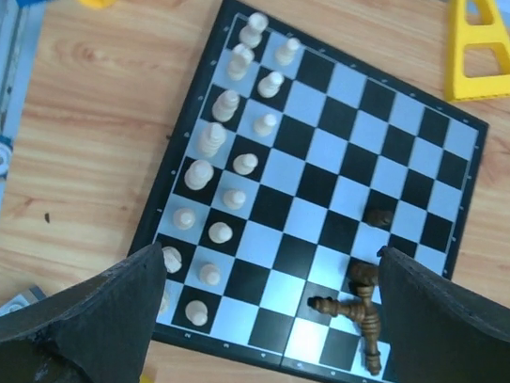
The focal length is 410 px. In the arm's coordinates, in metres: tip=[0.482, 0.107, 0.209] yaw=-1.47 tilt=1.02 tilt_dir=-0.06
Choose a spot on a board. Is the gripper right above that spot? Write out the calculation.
Board: at (371, 146)
Going straight down, the gripper lands at: (211, 252)
Gap right in the image: about 0.141 m
Gap up in the image: about 0.097 m
Image right, in the arm's axes = (cos(yaw), sin(yaw)) = (cos(-1.47), sin(-1.47)) = (0.101, -0.995)
Image up, in the arm's axes = (-sin(yaw), cos(yaw)) = (0.995, 0.101)
Move = gap right * image right + gap up * image up = 0.141 * (0.101, -0.995) + 0.097 * (0.995, 0.101) = (0.111, -0.130) m
New position = tip + move = (0.482, 0.107) + (0.111, -0.130) = (0.593, -0.023) m
Distance to move = sqrt(0.111^2 + (-0.130)^2) = 0.171 m
Lined up (within 0.02 m)? 0.171 >= 0.02, so no
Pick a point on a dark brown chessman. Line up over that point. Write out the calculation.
Dark brown chessman: at (357, 311)
Going straight down, the gripper lands at: (211, 252)
Gap right in the image: about 0.121 m
Gap up in the image: about -0.046 m
Image right, in the arm's axes = (cos(yaw), sin(yaw)) = (cos(-1.47), sin(-1.47)) = (0.101, -0.995)
Image up, in the arm's axes = (-sin(yaw), cos(yaw)) = (0.995, 0.101)
Move = gap right * image right + gap up * image up = 0.121 * (0.101, -0.995) + (-0.046) * (0.995, 0.101) = (-0.034, -0.125) m
New position = tip + move = (0.482, 0.107) + (-0.034, -0.125) = (0.448, -0.018) m
Distance to move = sqrt((-0.034)^2 + (-0.125)^2) = 0.130 m
Lined up before the move (within 0.02 m)? 0.130 >= 0.02, so no
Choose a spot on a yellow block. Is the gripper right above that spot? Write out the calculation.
Yellow block: at (487, 34)
Going straight down, the gripper lands at: (211, 252)
Gap right in the image: about 0.273 m
Gap up in the image: about 0.226 m
Image right, in the arm's axes = (cos(yaw), sin(yaw)) = (cos(-1.47), sin(-1.47)) = (0.101, -0.995)
Image up, in the arm's axes = (-sin(yaw), cos(yaw)) = (0.995, 0.101)
Move = gap right * image right + gap up * image up = 0.273 * (0.101, -0.995) + 0.226 * (0.995, 0.101) = (0.252, -0.249) m
New position = tip + move = (0.482, 0.107) + (0.252, -0.249) = (0.734, -0.142) m
Distance to move = sqrt(0.252^2 + (-0.249)^2) = 0.354 m
Lined up (within 0.02 m)? 0.354 >= 0.02, so no
